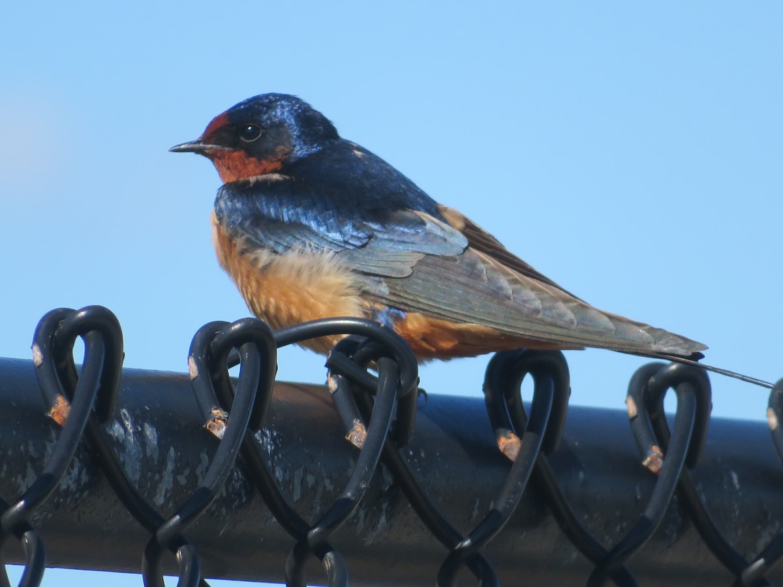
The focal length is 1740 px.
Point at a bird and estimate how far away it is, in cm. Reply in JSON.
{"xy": [381, 248], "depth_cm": 40.8}
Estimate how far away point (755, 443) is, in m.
0.27
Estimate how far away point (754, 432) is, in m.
0.27
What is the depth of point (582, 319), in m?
0.34
